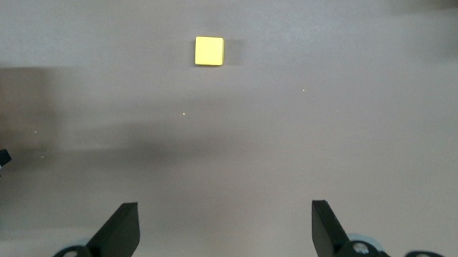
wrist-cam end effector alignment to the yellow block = Left by 5 cm, up by 11 cm
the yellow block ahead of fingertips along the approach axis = 38 cm
